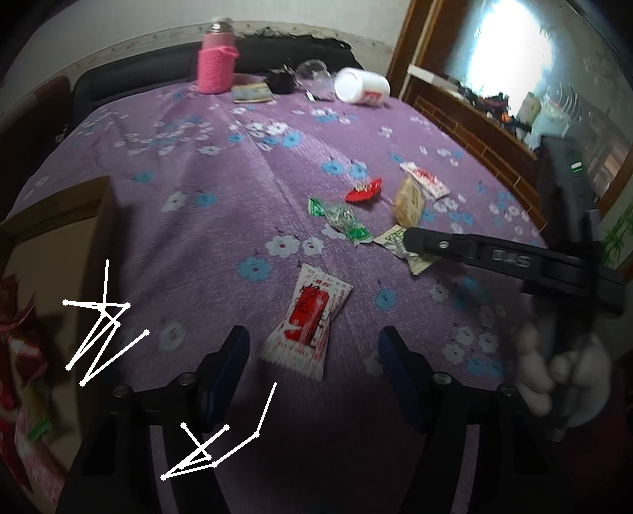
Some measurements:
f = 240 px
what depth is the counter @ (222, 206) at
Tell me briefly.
It's roughly 0.200 m from the lens.
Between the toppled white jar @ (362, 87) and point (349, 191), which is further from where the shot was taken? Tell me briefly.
the toppled white jar @ (362, 87)
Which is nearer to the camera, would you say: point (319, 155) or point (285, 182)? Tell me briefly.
Point (285, 182) is in front.
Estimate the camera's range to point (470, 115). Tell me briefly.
The depth is 0.772 m.
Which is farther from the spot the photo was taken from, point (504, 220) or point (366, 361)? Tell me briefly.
The farther one is point (504, 220).
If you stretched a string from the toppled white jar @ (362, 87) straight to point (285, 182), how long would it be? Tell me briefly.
It comes to 0.353 m.
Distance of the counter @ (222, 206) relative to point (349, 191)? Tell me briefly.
They're about 0.131 m apart.
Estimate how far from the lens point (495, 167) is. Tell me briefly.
It's roughly 0.739 m from the lens.
